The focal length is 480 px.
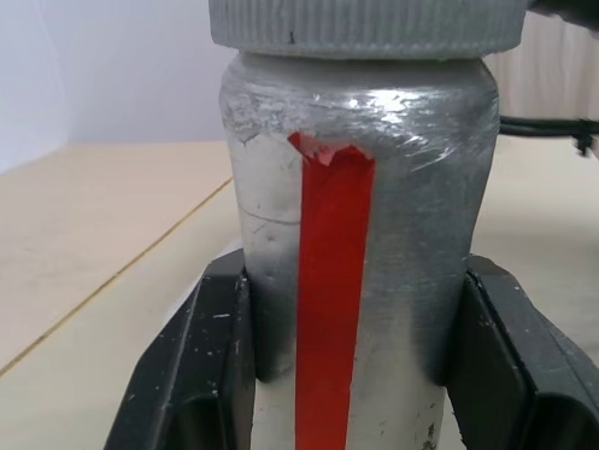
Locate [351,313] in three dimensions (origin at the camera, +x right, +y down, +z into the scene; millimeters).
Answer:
(7, 13, 68)

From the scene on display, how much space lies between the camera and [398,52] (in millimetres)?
58

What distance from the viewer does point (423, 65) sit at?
6.2 centimetres

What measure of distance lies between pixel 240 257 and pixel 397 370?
3.4cm

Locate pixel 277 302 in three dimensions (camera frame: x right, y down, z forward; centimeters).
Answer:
(-0.3, 1.2, 7.6)

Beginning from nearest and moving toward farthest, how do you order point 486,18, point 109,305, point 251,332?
point 486,18 → point 251,332 → point 109,305

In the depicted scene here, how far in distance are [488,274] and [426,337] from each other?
0.016 metres

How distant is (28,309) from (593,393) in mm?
335

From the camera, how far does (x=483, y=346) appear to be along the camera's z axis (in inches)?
2.79

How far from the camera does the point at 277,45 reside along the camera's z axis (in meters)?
0.061

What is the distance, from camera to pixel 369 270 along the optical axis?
67 millimetres

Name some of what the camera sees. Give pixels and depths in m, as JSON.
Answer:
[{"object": "ribbed grey lid", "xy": [368, 13], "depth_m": 0.057}]

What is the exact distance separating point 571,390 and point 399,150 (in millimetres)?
38

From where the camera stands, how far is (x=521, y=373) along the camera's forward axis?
6.2 cm

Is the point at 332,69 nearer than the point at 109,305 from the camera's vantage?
Yes

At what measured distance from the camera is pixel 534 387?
6.0 cm

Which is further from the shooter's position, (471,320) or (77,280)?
(77,280)

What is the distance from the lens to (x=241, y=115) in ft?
0.221
